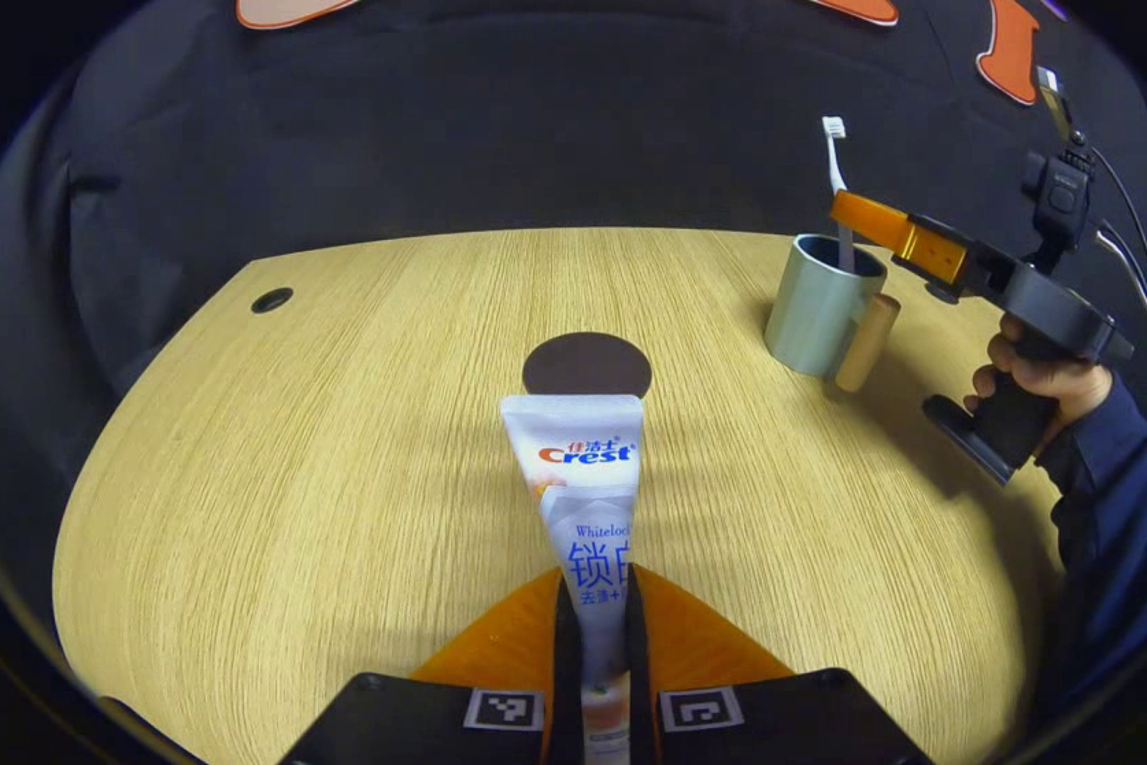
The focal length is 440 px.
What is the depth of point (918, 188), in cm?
52.9
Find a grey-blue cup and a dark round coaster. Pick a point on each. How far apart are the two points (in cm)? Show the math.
Grey-blue cup: at (822, 305), depth ≈ 30.7 cm
Dark round coaster: at (587, 365), depth ≈ 35.6 cm
Difference across the image ≈ 19.3 cm
Depth difference = 35.6 − 30.7 = 4.9 cm
Straight-line distance = √(difference across the image² + depth difference²) = √(19.3² + 4.9²) = 19.9 cm
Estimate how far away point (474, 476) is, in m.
0.268
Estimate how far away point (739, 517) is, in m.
0.251
